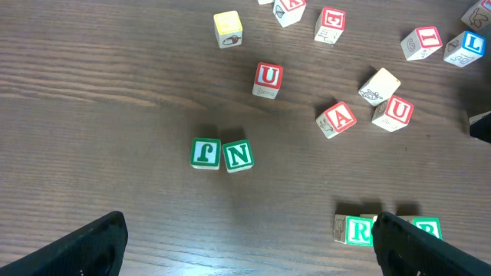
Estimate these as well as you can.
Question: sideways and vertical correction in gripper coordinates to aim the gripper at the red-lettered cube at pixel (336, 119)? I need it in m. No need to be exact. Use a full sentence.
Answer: To line the gripper up with the red-lettered cube at pixel (336, 119) in its own frame, it should move 0.10 m to the right and 0.03 m down.

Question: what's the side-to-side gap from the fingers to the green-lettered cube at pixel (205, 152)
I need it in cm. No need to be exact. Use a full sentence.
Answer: With respect to the gripper tips, the lateral displacement of the green-lettered cube at pixel (205, 152) is 4 cm to the left.

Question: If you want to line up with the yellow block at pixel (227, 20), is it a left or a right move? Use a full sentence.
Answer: The yellow block at pixel (227, 20) lies to the gripper's left.

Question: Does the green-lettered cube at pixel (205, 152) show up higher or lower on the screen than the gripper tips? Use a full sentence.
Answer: The green-lettered cube at pixel (205, 152) is higher in the picture.

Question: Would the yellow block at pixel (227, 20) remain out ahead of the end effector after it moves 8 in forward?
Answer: Yes.

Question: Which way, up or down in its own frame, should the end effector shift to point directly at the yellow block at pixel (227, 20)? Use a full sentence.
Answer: In the tool frame, pointing straight at the yellow block at pixel (227, 20) requires the gripper to move up.

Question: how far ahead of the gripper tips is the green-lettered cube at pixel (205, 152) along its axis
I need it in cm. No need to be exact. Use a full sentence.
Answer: Along where the gripper points, the separation between its tips and the green-lettered cube at pixel (205, 152) is 16 cm.

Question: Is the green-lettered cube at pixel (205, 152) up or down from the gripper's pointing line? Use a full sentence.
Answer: In the tool frame, the vertical direction toward the green-lettered cube at pixel (205, 152) is down.

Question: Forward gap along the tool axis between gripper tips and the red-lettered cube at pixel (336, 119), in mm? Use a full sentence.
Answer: The fingertips would draw level with the red-lettered cube at pixel (336, 119) after a forward move of 196 mm.

